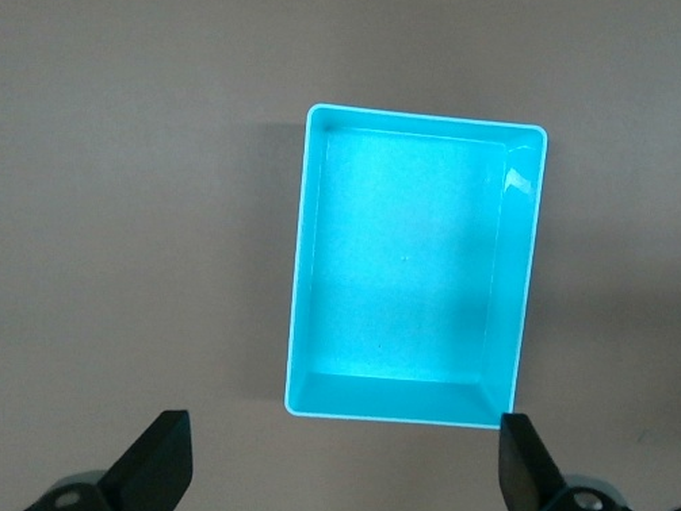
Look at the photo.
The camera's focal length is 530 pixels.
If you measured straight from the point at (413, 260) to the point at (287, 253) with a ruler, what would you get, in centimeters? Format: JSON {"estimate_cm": 15.2}
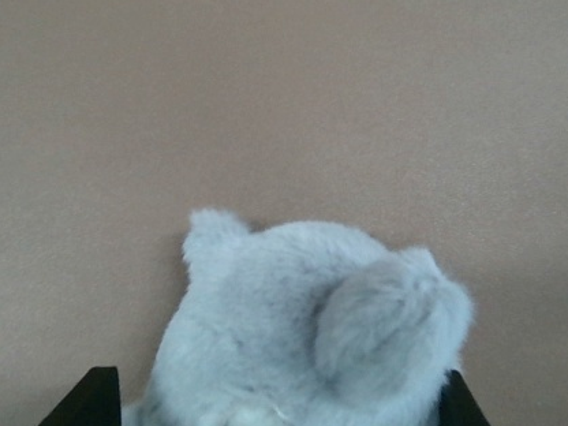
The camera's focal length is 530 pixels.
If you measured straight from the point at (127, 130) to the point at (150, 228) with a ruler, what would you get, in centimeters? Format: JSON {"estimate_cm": 3.8}
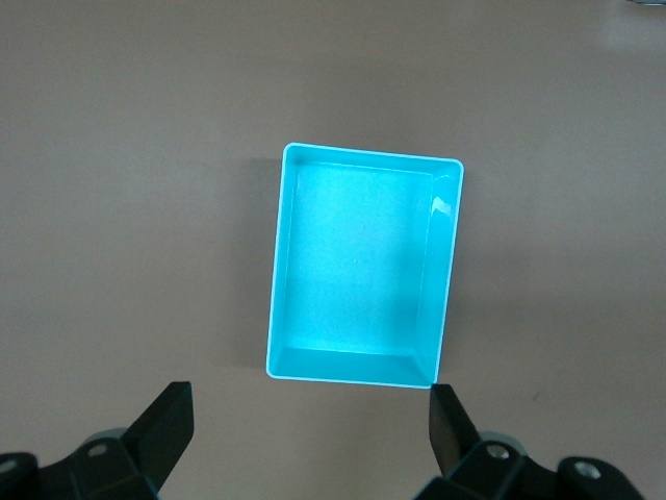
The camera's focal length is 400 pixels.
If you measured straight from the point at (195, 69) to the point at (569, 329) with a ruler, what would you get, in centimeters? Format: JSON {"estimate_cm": 74.1}
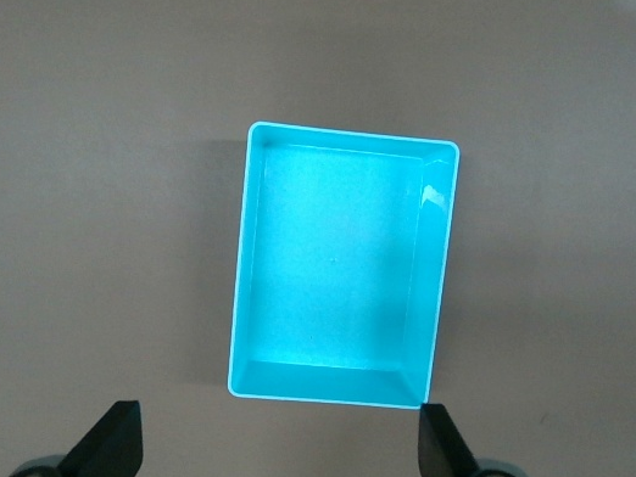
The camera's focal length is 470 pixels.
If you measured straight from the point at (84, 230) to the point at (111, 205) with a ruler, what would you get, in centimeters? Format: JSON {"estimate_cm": 5.0}
